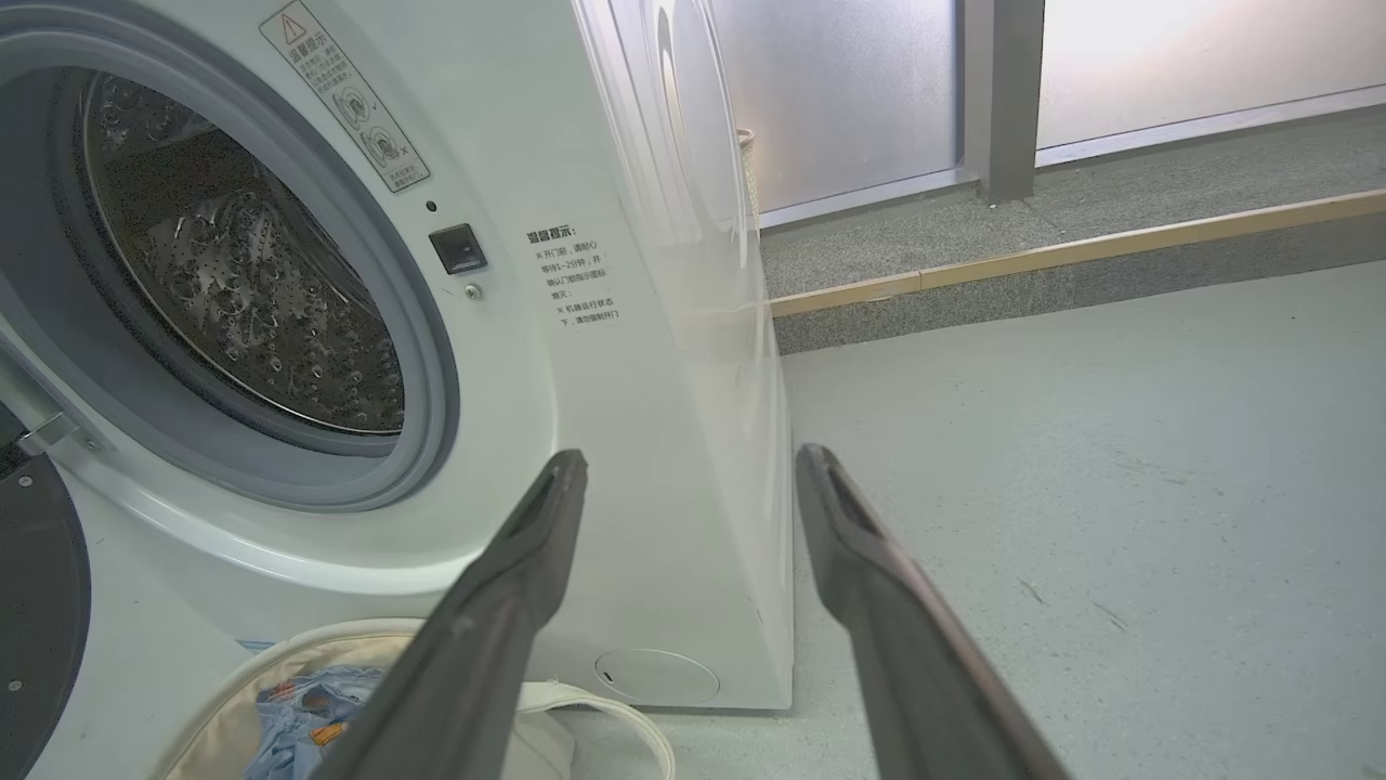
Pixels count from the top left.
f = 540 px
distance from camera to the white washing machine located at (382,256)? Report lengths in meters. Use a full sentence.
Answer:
The z-distance from the camera to the white washing machine located at (382,256) is 0.262 meters.
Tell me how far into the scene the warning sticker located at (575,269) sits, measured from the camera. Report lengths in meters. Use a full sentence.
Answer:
The warning sticker located at (575,269) sits 0.235 meters from the camera.
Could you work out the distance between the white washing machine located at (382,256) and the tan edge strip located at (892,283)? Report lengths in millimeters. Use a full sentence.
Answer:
The white washing machine located at (382,256) and the tan edge strip located at (892,283) are 812 millimeters apart.
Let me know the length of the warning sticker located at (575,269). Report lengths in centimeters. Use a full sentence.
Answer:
The length of the warning sticker located at (575,269) is about 4.7 centimeters.
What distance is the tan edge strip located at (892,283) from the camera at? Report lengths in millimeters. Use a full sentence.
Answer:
From the lens, the tan edge strip located at (892,283) is about 897 millimeters away.
